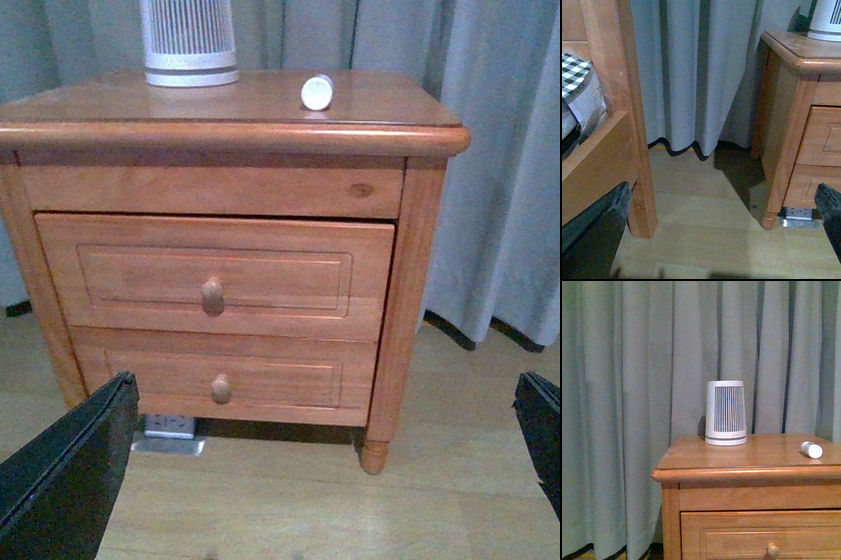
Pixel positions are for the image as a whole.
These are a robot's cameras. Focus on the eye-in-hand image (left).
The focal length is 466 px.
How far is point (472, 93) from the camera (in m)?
0.725
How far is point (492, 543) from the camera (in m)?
0.610
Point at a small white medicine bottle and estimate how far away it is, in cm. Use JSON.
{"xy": [317, 92], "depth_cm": 46.2}
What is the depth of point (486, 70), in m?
0.712
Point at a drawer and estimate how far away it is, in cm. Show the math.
Position in the image: (214, 279)
Opposite edges: (51, 269), (385, 282)
Span in the image = √((385 − 51)² + (282 − 269)²) = 334 px
True span ≈ 38.0 cm
Distance = focal length × true span ÷ span in the image = 466 × 38.0 ÷ 334 = 53.0 cm
